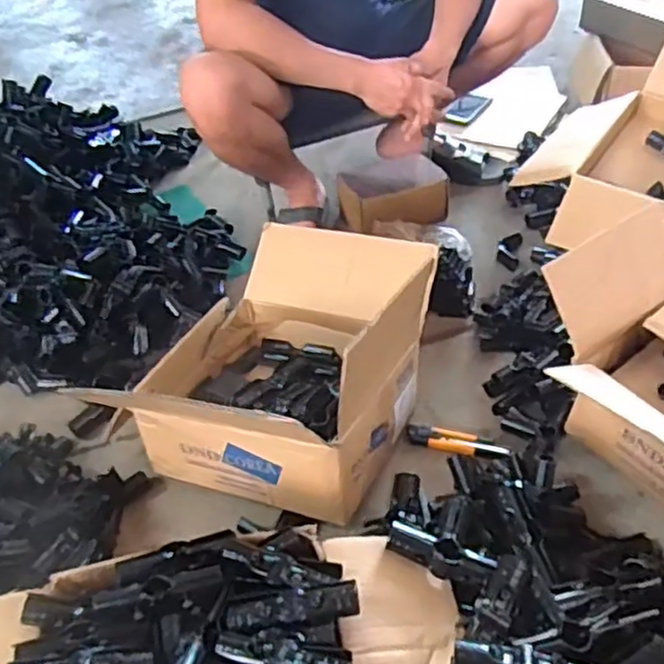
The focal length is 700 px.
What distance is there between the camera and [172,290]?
123.9cm

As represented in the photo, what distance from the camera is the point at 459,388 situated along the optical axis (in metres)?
1.14

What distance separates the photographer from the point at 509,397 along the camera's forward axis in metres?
1.10

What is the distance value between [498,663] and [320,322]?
67.1 centimetres

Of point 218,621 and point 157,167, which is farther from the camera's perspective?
point 157,167

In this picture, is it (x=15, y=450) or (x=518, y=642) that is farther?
(x=15, y=450)

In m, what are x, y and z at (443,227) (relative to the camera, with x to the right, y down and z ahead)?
(0.234, -0.219, 1.467)

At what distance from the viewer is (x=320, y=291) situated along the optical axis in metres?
1.19

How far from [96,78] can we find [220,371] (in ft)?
4.48

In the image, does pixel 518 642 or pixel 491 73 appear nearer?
pixel 518 642

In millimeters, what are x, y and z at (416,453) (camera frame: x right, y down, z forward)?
(126, 182, 1050)

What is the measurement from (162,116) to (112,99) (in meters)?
0.17

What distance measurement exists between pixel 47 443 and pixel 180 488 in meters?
0.23

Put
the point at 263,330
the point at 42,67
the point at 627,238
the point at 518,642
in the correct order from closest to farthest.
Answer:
the point at 518,642 → the point at 627,238 → the point at 263,330 → the point at 42,67

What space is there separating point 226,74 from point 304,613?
81.7 centimetres

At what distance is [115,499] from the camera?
0.98 m

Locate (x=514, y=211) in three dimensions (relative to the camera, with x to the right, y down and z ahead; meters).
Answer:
(0.393, -0.260, 1.510)

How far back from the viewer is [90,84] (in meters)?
2.05

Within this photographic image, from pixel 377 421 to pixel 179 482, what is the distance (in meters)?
0.32

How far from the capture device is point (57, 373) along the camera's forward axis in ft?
3.95

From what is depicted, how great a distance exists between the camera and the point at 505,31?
140.8 centimetres

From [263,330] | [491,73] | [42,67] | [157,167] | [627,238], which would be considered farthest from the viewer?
[42,67]

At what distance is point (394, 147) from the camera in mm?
1634
